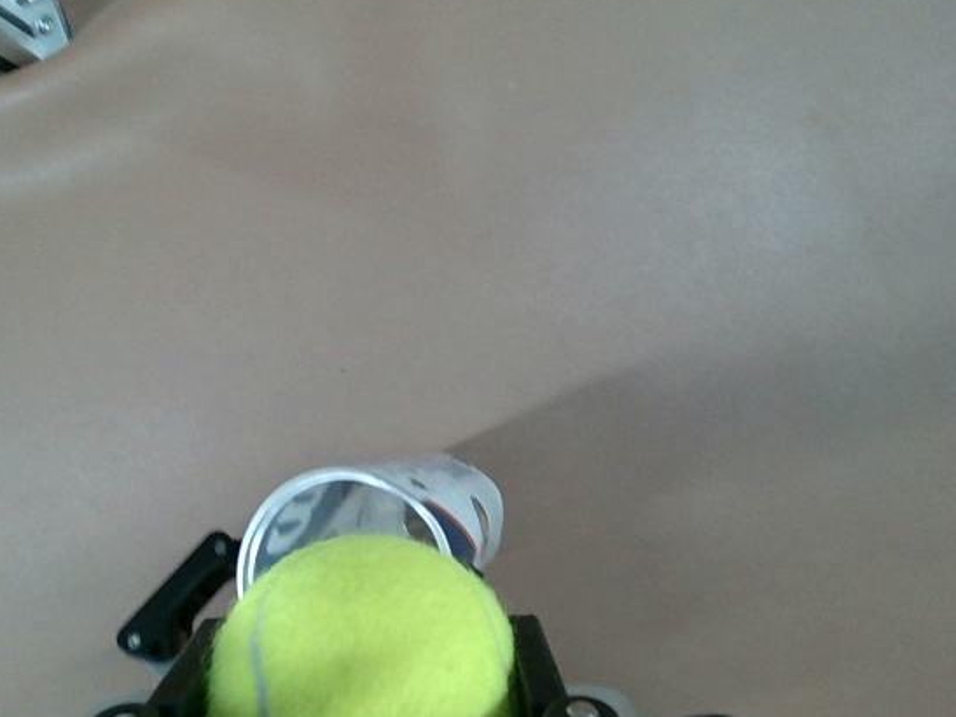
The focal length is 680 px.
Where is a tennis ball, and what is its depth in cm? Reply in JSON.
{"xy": [359, 675], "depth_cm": 11.9}
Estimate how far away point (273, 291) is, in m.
0.43
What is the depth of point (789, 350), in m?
0.39
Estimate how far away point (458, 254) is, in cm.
41.6
